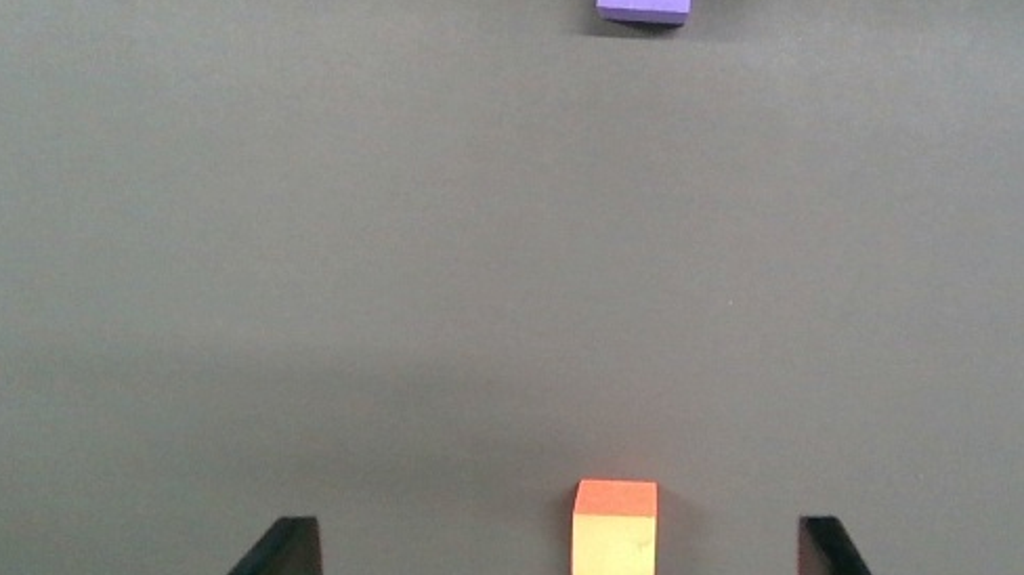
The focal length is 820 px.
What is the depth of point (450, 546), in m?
0.655
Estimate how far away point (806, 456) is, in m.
0.625
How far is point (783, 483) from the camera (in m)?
0.629
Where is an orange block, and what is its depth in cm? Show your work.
Pixel: (613, 508)
Opposite edges: (574, 536), (656, 539)
Apparent span = sqrt((656 - 574)^2 + (539 - 536)^2) = 82 px
Real span ≈ 5.9 cm
Distance from the camera = focal length * real span / apparent span = 820 * 5.9 / 82 = 59.0 cm
